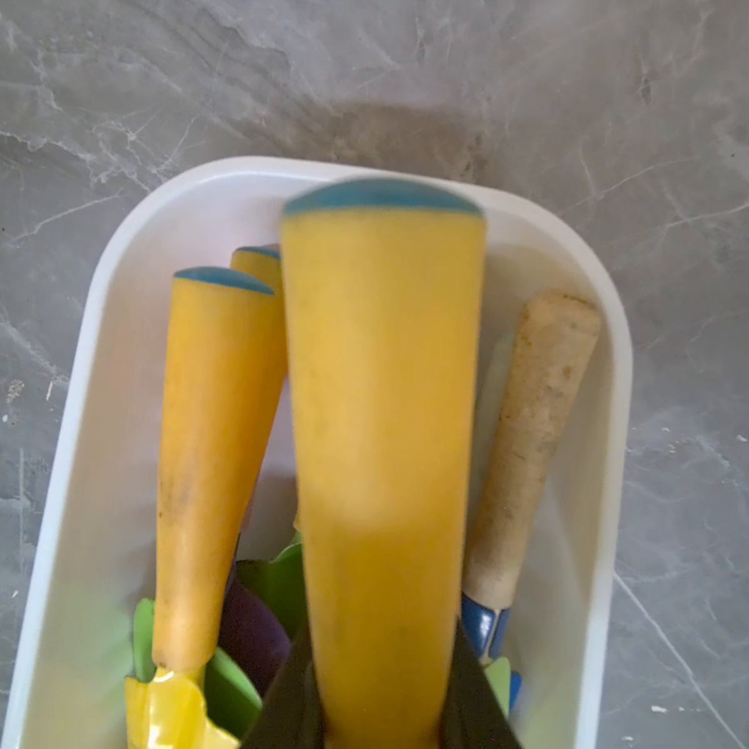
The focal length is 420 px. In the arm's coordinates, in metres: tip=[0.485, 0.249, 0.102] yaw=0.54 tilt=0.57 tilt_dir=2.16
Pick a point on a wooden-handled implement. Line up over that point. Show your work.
Wooden-handled implement: pixel (533, 440)
Spot straight below the gripper: (374, 617)
Offset right in the picture ≈ 0.045 m
Offset up in the picture ≈ 0.037 m
Picture right, in the arm's axes = (cos(yaw), sin(yaw)) = (cos(0.54), sin(0.54)) = (0.858, 0.514)
Picture up, in the arm's axes = (-sin(yaw), cos(yaw)) = (-0.514, 0.858)
Move = offset right * picture right + offset up * picture up = 0.045 * (0.858, 0.514) + 0.037 * (-0.514, 0.858) = (0.020, 0.055) m
Target = tip + move = (0.485, 0.249) + (0.020, 0.055) = (0.505, 0.304) m
Length of the move = sqrt(0.020^2 + 0.055^2) = 0.059 m
Lined up before the move (within 0.02 m)? 0.059 >= 0.02, so no
